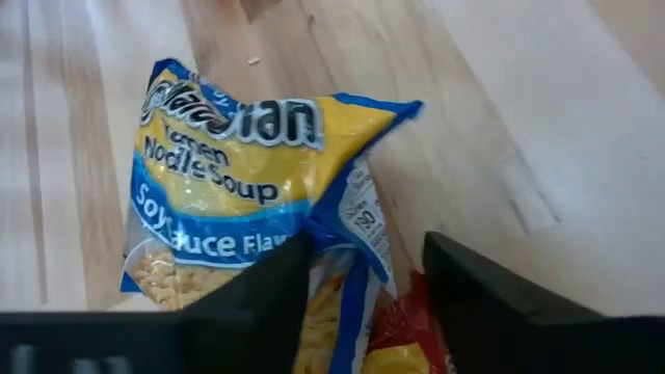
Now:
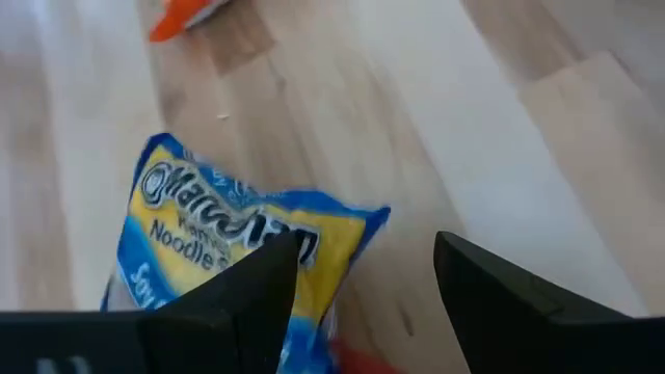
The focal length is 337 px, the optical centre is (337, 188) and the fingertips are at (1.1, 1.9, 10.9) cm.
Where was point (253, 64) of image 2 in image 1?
[281, 5]
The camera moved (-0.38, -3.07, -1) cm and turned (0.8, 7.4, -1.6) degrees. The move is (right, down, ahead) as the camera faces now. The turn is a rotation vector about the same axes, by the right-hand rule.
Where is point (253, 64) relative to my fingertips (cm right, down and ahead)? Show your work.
In image 1: (281, 5)
Lens distortion: small
With the camera's turn undone = (281, 5) rotated by (-0.8, -7.4, 1.6) degrees = (241, 4)
Parallax in y = 4 − 64 = -60 px
Pixels from centre = 4 − 188 = -184 px
Depth = (focal length × move down − pixels from centre × move ahead) ÷ parallax = (337 × (-3.07) − (-184) × (-1)) ÷ (-60) = (-1034.59 − 184) ÷ (-60) = -1218.59 ÷ (-60) = 20.3 cm
Right of the camera = (x − centre x) × depth ÷ focal length = (253 − 337) × 20.3 ÷ 337 = -5.1 cm
Down from the camera = (y − centre y) × depth ÷ focal length = (64 − 188) × 20.3 ÷ 337 = -7.5 cm
Offset = (right, down, depth) − fingertips = (-5.1, -7.5, 20.3) − (1.1, 1.9, 10.9) = (-6.2, -9.4, 9.4) cm
Is that point where the fingertips would close? no
